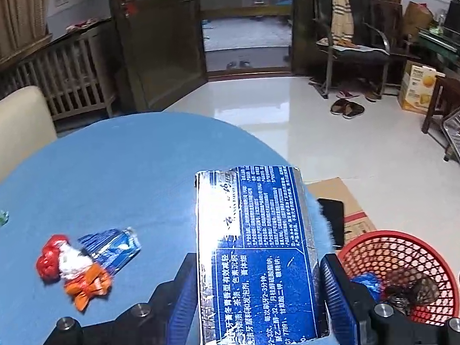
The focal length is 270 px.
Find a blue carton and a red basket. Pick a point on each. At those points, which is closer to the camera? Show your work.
Blue carton: pixel (259, 253), depth ≈ 11.3 cm
Red basket: pixel (402, 266), depth ≈ 44.9 cm
Compare the depths: 11.3 < 44.9
Answer: blue carton
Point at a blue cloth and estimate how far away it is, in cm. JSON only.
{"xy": [108, 163], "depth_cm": 53.4}
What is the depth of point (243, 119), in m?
1.92
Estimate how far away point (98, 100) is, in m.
1.82
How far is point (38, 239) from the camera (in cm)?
37.3
